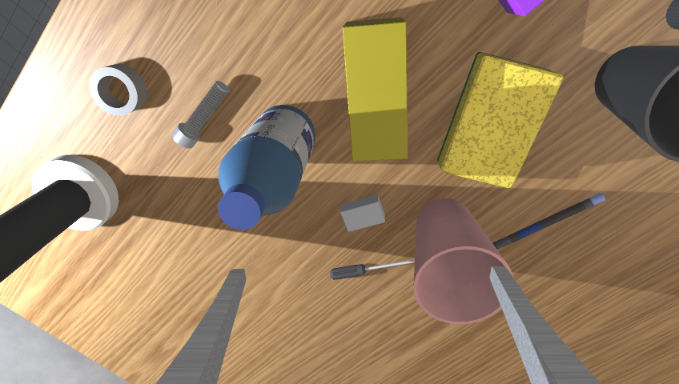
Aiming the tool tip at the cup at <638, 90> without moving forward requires 212 mm to the right and 8 mm up.
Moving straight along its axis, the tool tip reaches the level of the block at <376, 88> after 237 mm.
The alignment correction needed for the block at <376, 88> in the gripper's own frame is 17 mm to the right and 0 mm up.
